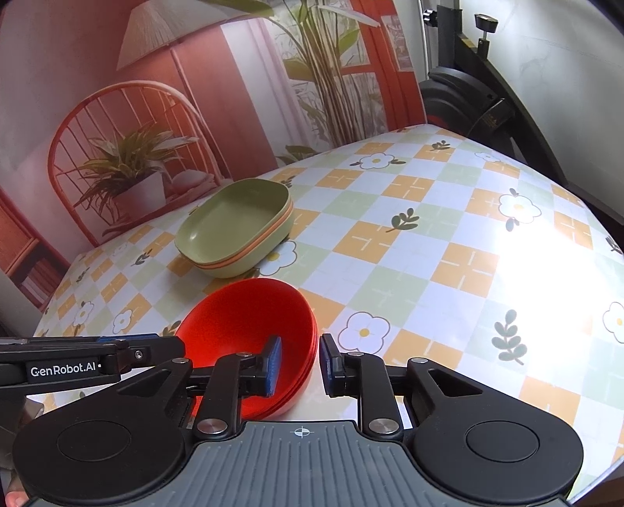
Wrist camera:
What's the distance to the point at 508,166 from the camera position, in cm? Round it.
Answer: roughly 33 centimeters
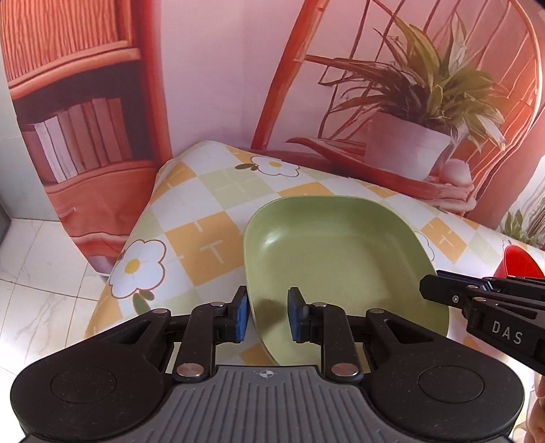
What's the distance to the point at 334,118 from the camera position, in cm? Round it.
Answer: roughly 30 centimeters
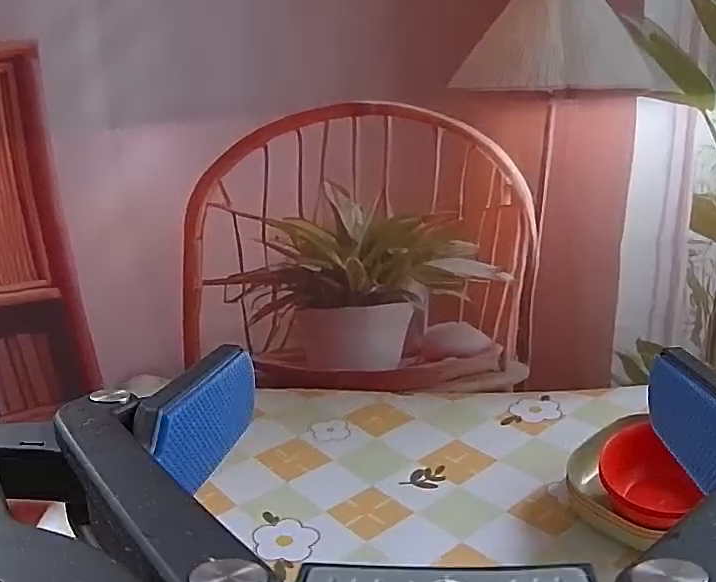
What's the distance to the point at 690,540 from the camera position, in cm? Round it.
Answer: roughly 7 centimeters
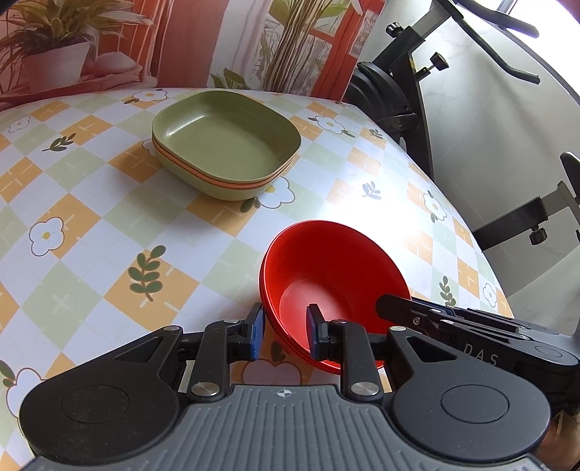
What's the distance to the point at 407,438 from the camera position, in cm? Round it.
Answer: roughly 4 centimeters
